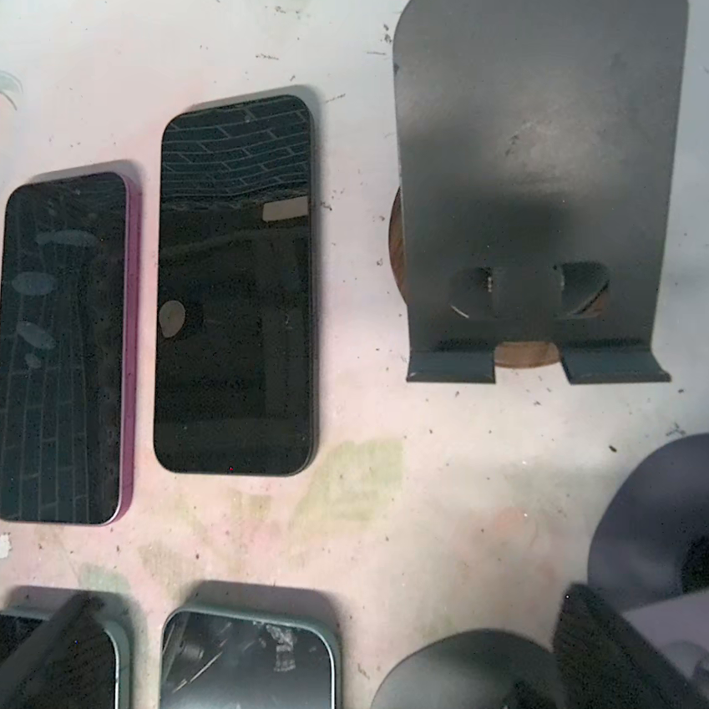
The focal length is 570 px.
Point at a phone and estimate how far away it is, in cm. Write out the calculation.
Pixel: (233, 403)
Edges: (233, 473), (238, 102)
Size in the image = √((238 - 233)² + (473 - 102)²) = 371 px
True size ≈ 14.7 cm
Distance from the camera = focal length × true size / size in the image = 570 × 14.7 / 371 = 22.6 cm
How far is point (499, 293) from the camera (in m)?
0.163
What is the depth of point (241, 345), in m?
0.234
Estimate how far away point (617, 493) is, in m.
0.193
